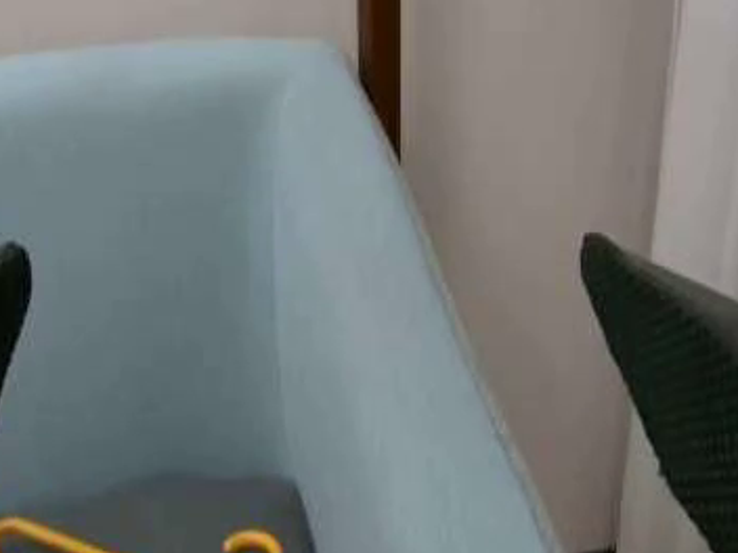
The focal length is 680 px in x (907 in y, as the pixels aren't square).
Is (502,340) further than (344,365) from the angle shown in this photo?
Yes

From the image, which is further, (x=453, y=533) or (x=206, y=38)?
(x=206, y=38)

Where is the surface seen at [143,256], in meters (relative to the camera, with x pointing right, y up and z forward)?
(-0.252, 0.017, 0.732)

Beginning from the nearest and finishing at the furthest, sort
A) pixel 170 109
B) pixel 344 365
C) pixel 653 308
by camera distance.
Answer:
pixel 653 308 < pixel 344 365 < pixel 170 109

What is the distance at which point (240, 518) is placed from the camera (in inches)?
26.70

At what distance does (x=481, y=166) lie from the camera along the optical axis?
0.963 m

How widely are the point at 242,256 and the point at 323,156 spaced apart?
0.150 metres

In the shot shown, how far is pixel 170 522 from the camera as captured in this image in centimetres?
66.4

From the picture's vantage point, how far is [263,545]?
62.4 cm

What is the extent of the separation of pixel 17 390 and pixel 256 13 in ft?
1.475

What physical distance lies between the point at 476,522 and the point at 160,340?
1.570ft

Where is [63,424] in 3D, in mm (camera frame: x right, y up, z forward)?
(-352, -129, 741)

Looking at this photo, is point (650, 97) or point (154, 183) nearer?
point (154, 183)

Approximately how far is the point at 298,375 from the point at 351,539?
0.194 metres

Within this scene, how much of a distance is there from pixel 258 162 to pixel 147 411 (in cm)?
25.4

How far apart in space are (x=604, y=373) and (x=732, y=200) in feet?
1.230

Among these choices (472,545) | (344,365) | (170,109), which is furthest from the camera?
(170,109)

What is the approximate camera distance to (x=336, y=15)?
87.9cm

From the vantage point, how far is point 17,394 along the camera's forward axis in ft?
2.343

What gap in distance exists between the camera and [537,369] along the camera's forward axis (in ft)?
3.538

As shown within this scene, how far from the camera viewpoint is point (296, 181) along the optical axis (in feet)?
2.292

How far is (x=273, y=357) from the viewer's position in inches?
31.45

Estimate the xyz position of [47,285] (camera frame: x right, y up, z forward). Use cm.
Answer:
(-35.5, -0.8, 70.4)
